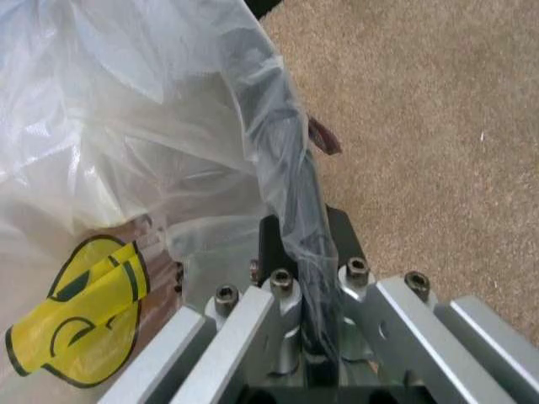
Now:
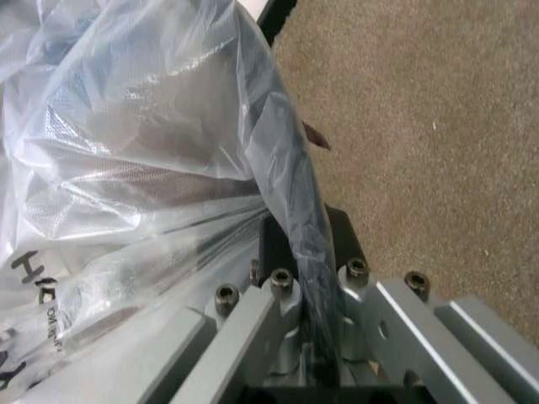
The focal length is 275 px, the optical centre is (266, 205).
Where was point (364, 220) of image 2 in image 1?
[379, 197]
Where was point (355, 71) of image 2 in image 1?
[414, 39]
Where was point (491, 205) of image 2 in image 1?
[514, 242]
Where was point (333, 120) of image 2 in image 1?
[375, 79]
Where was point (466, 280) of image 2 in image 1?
hidden
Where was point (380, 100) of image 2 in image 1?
[432, 83]
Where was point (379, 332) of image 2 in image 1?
on the gripper
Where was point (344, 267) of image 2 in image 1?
on the gripper
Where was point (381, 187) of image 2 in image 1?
[407, 173]
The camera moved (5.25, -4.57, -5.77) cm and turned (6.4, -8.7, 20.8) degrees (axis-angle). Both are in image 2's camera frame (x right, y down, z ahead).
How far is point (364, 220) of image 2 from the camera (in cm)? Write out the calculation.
Same point in image 1: (379, 197)
Lens distortion: small
With the camera's turn undone = (379, 197) rotated by (-6.4, 8.7, -20.8) degrees = (424, 177)
Shift in x = 424 - 364 = 60 px
Pixels from centre = 424 - 266 = 158 px
Depth = (focal length × move right - pixels from centre × move ahead) / shift = (275 × 5.25 - 158 × (-5.77)) / 60 = (1443.75 - (-911.66)) / 60 = 2355.41 / 60 = 39.3 cm
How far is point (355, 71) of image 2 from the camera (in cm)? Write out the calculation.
Same point in image 1: (414, 39)
Lens distortion: small, but non-square pixels can throw off triangulation
Depth by eye ≈ 41.1 cm
